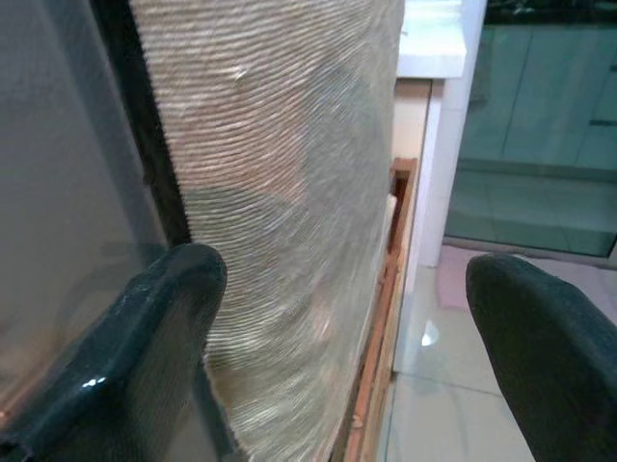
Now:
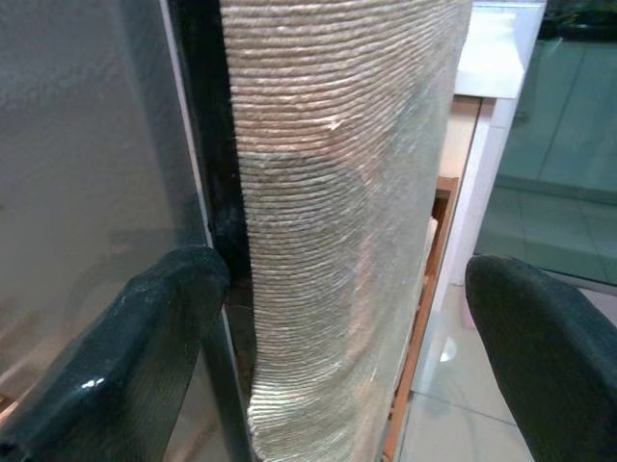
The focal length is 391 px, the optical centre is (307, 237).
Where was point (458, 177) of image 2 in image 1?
[416, 158]
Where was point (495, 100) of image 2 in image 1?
[443, 81]
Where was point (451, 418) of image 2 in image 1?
[435, 395]
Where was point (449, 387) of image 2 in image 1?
[431, 366]
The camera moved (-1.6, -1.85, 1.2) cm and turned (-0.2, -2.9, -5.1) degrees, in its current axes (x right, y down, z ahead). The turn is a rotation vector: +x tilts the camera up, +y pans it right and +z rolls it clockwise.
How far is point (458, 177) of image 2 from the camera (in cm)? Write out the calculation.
Match in image 1: (416, 158)
Lens distortion: small
Corrected for the turn = (416, 158) rotated by (0.2, 2.9, 5.1) degrees = (445, 166)
Disparity in x = 445 - 458 = -13 px
Pixels from centre = 445 - 307 = 138 px
Depth = (focal length * move right - pixels from centre * move ahead) / disparity = (391 * (-1.6) - 138 * 1.2) / (-13) = (-625.6 - 165.6) / (-13) = -791.2 / (-13) = 60.9 cm
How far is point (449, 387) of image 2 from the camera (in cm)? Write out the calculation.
Match in image 1: (431, 366)
Lens distortion: small
Corrected for the turn = (431, 366) rotated by (0.2, 2.9, 5.1) degrees = (441, 378)
Disparity in y = 378 - 387 = -9 px, too small to triangulate
Estimated depth ≈ 95.9 cm
